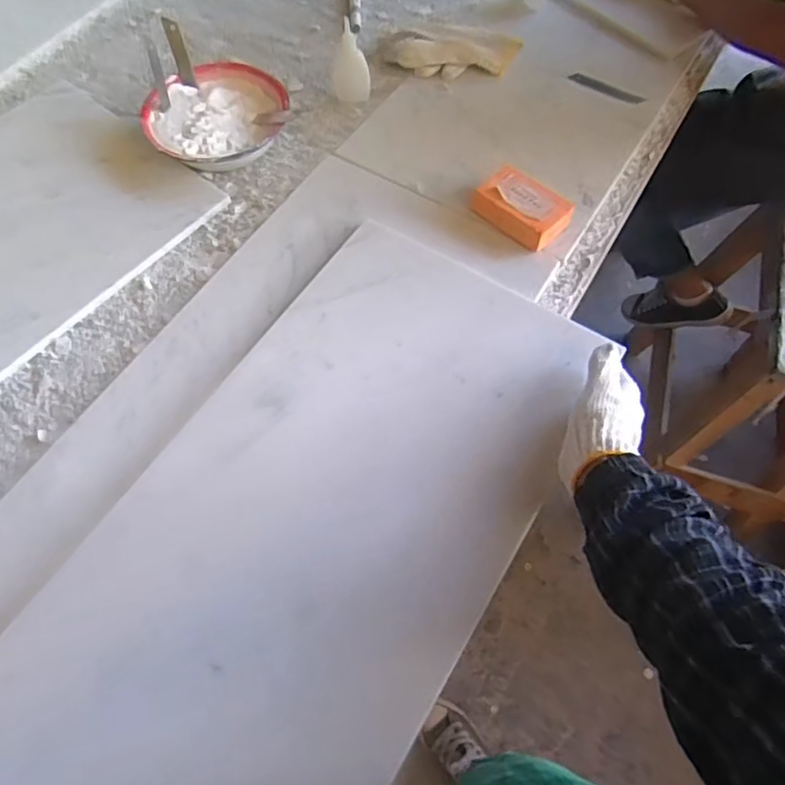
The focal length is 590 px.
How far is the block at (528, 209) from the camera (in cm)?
65.1
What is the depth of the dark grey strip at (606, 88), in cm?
77.8
